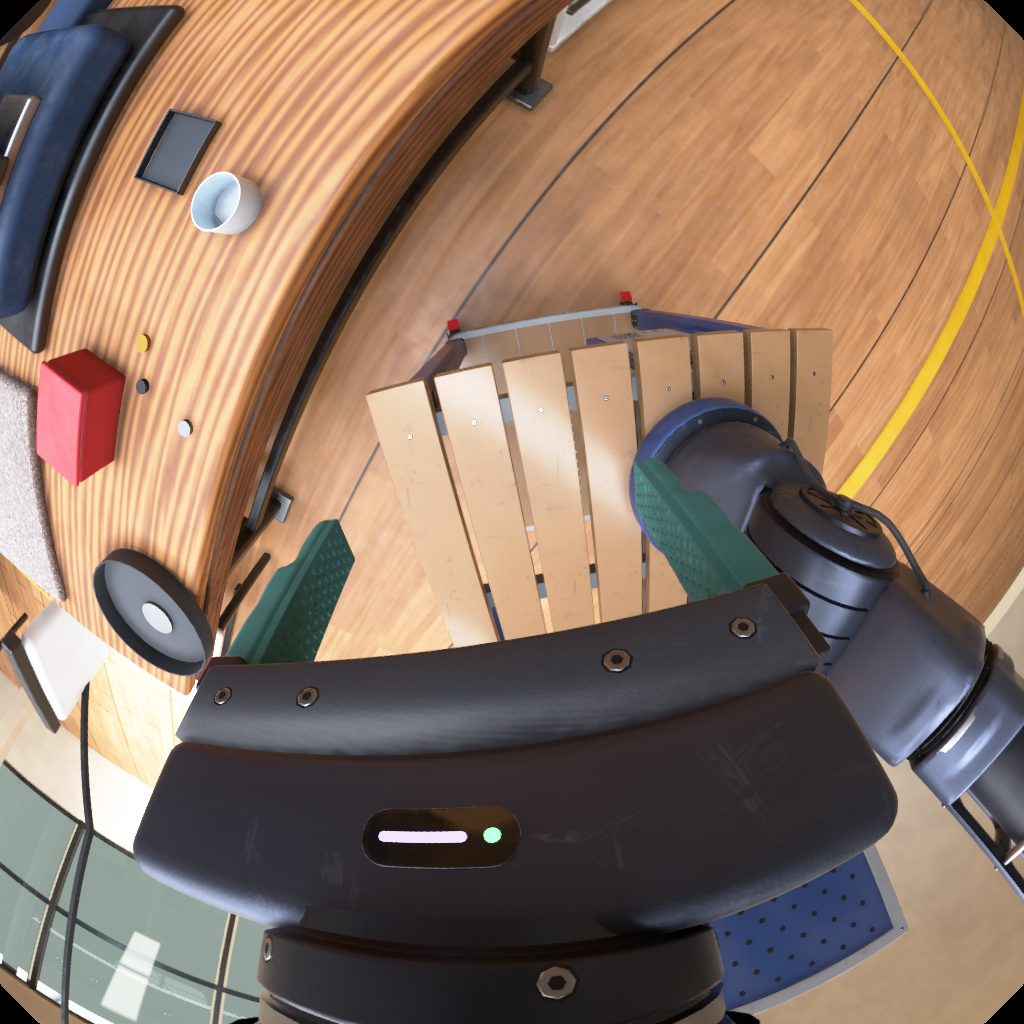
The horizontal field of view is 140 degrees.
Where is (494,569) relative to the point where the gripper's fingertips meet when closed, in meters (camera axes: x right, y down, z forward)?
(-0.012, 0.071, 0.364)

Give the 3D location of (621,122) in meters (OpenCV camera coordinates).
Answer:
(0.322, -1.146, 0.827)

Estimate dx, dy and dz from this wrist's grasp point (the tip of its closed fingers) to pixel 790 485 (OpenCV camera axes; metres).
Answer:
(0.239, -0.022, 0.140)

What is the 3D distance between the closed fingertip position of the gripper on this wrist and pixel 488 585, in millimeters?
437

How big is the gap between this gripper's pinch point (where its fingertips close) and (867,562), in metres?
0.253

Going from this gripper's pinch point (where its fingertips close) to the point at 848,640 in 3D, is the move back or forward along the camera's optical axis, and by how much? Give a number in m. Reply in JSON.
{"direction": "forward", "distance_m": 0.073}

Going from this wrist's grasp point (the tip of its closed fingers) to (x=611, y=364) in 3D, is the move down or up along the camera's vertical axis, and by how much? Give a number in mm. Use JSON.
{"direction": "up", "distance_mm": 151}

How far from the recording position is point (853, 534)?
8.68 inches

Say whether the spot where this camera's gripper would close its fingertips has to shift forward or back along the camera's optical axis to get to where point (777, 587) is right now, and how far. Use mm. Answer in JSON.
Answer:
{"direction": "back", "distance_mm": 77}

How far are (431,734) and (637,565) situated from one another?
507 millimetres

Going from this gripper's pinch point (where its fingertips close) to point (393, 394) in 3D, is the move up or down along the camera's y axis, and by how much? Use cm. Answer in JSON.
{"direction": "up", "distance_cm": 12.0}

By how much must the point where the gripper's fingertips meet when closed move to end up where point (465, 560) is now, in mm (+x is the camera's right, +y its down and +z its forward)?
(-47, 59, 356)

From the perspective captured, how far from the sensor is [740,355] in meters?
0.397

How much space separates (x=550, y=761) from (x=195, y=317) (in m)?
0.603

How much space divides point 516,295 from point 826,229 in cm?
117.6

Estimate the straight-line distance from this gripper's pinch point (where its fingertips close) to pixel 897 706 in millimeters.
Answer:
293

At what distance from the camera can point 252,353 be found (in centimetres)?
42.4

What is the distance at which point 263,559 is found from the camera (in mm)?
1427

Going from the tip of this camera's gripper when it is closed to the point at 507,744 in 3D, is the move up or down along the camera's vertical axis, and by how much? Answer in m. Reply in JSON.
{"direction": "down", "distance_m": 0.030}

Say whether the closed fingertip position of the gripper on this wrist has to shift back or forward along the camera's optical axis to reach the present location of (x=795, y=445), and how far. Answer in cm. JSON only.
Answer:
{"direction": "forward", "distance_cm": 15.1}
